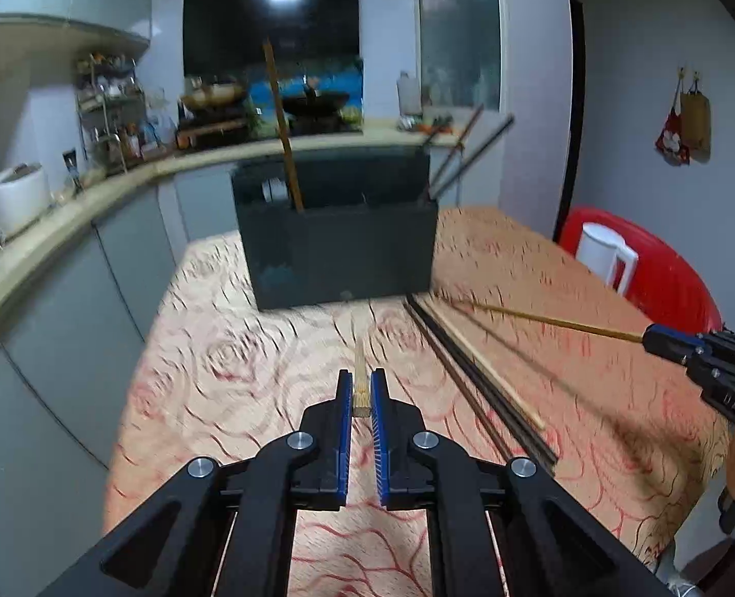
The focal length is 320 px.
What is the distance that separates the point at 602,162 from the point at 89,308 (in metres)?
2.727

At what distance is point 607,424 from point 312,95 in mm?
1268

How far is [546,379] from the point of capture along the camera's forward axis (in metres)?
0.264

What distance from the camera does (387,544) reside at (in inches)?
6.05

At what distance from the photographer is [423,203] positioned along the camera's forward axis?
320 millimetres

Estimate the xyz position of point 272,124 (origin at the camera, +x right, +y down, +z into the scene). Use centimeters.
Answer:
(-47.7, -89.2, 138.9)

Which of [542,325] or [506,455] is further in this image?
[542,325]

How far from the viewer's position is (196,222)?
106.9cm

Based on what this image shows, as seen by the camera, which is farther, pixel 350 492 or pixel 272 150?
pixel 272 150

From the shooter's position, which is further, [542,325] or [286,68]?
[286,68]

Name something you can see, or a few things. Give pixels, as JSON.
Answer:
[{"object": "pale wooden chopstick", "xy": [360, 372]}]

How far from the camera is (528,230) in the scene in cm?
56.8

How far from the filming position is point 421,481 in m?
0.068

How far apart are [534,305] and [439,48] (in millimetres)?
1383

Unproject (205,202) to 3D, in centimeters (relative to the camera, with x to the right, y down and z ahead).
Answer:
(-60.2, -36.2, 103.2)

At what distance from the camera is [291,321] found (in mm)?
339

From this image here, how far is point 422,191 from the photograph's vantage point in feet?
1.137

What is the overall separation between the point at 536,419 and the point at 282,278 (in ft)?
0.937
